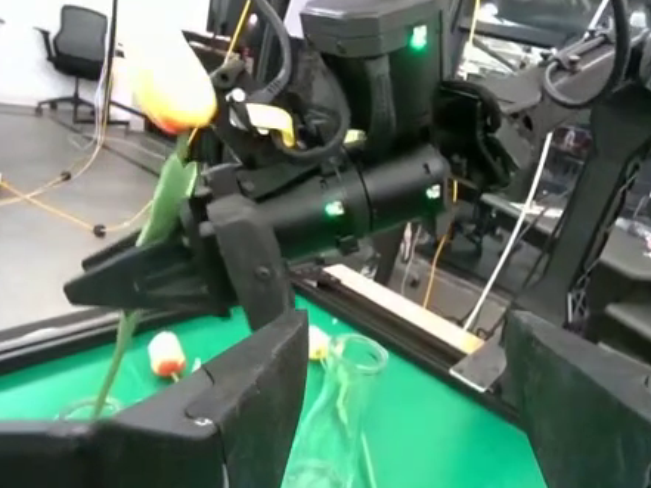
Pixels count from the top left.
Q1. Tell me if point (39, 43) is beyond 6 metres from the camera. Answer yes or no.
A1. No.

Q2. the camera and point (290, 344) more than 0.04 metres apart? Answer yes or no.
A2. Yes.

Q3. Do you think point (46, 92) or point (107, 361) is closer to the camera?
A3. Point (107, 361).

